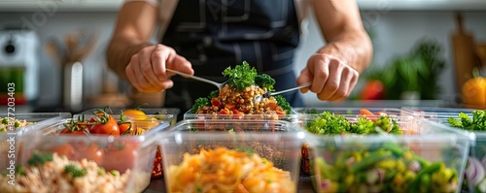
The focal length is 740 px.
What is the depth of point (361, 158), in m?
0.86
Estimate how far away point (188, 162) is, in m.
0.91
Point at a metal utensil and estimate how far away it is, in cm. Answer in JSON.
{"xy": [198, 79], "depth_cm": 112.6}
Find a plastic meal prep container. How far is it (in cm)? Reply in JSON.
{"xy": [351, 118], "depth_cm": 107.0}
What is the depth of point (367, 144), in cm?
86.6
